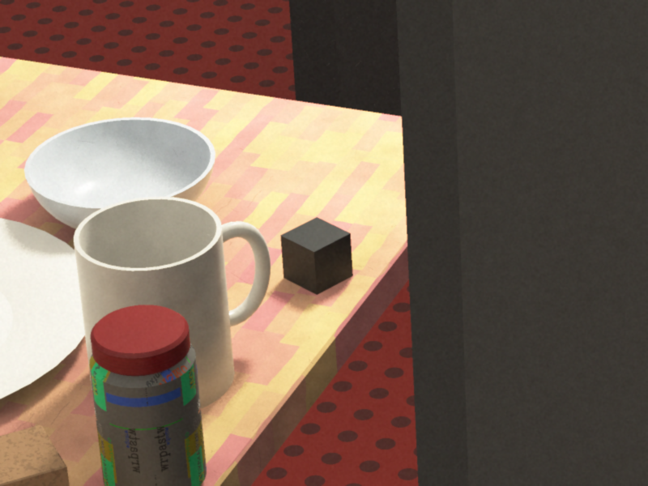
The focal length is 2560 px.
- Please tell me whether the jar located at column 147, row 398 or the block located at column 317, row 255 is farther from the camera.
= block
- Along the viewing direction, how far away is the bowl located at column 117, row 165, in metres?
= 1.80
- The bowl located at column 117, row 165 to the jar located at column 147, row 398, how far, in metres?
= 0.41
